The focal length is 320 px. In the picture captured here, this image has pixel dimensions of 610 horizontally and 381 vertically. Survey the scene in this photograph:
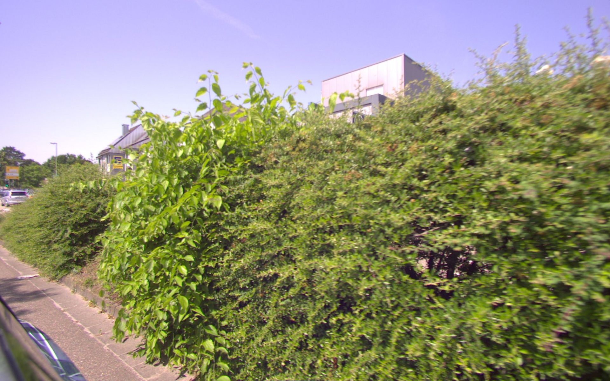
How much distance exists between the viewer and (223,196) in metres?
2.48

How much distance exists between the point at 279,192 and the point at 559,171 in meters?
1.55

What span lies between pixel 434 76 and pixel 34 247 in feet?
24.8

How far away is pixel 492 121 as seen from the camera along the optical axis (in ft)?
4.45

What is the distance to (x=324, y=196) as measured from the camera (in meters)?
1.95

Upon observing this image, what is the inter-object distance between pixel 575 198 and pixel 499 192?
229 millimetres

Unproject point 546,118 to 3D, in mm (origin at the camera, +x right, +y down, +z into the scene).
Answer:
(1020, -284, 1313)

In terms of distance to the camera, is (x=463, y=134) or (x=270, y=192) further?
(x=270, y=192)

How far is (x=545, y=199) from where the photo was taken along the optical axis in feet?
3.80

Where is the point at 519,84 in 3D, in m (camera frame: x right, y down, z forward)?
(1.00, -0.47, 1.45)

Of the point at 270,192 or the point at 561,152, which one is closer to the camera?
the point at 561,152

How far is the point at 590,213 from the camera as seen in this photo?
3.34 feet

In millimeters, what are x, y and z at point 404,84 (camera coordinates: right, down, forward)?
(784, -771, 2387)

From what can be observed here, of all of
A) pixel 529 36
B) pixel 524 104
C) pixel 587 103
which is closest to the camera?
pixel 587 103

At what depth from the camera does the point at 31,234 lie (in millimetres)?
6346

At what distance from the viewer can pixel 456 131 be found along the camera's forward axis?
1495 millimetres

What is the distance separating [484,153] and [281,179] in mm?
1366

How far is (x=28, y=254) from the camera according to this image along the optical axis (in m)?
6.61

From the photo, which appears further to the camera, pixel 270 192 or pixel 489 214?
pixel 270 192

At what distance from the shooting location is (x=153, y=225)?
512 inches

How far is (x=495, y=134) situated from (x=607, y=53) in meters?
0.69

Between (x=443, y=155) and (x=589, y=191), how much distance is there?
1.67 ft

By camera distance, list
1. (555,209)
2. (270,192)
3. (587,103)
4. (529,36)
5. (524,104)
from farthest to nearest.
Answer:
(270,192)
(529,36)
(524,104)
(587,103)
(555,209)
